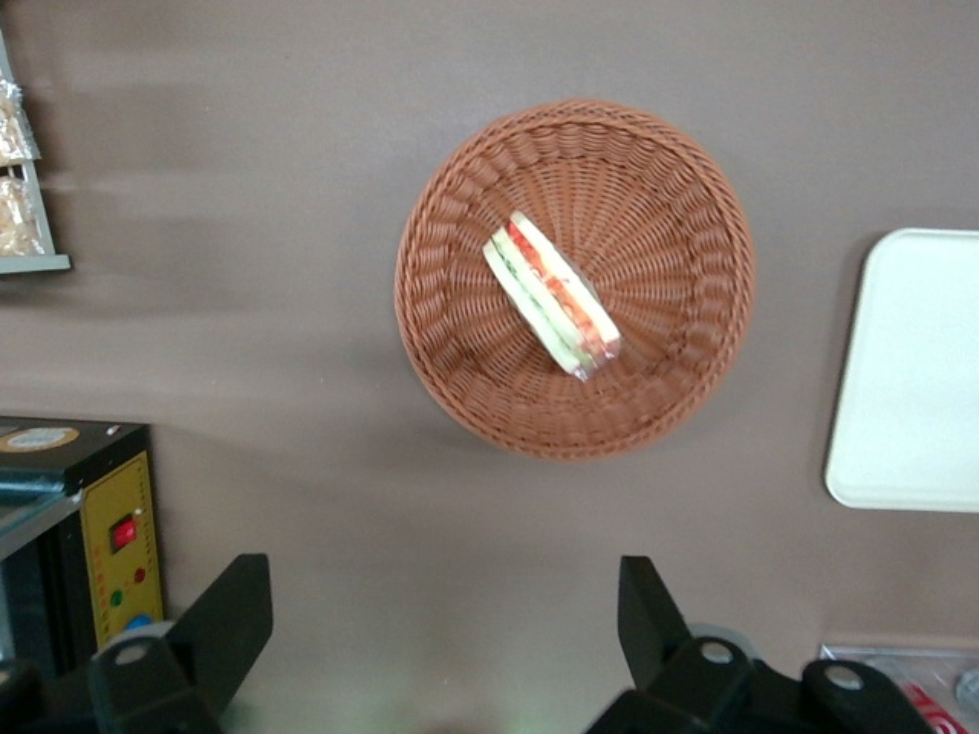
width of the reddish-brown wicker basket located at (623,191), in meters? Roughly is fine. About 0.29 m
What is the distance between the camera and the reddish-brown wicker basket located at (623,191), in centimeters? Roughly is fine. About 51 cm
